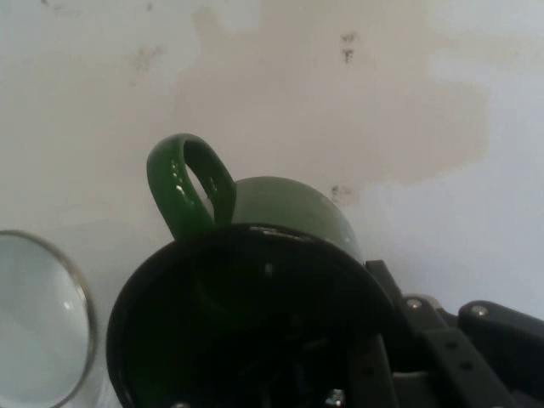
From the viewpoint of this photo, the spot at <137, 261> is 33.2 centimetres away.
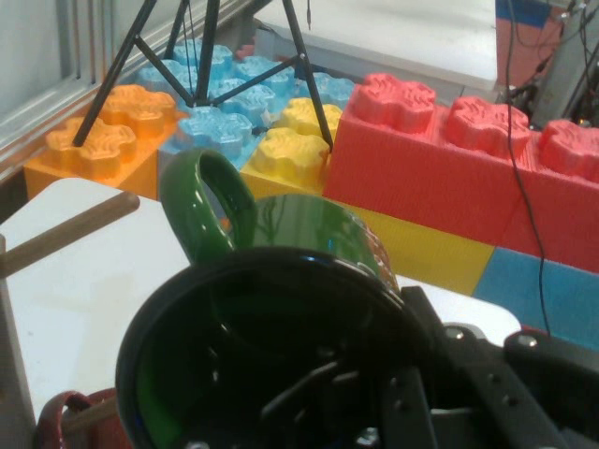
From the viewpoint of this photo, the spot at <372, 62> is 140.4 centimetres away.
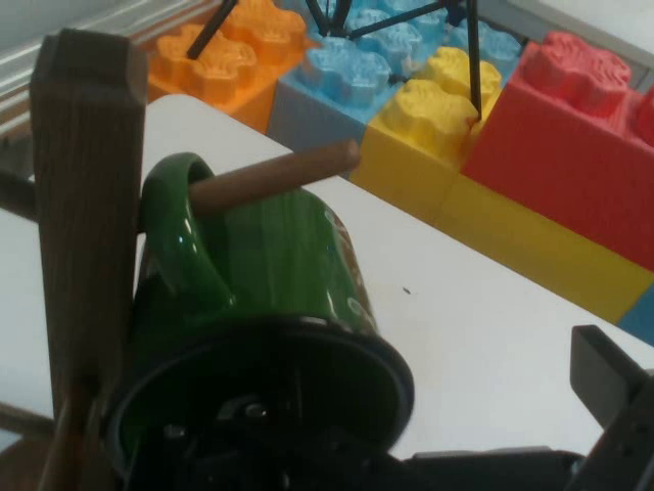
From the viewpoint of this photo, the spot at <417, 139> is 91.8 centimetres away.
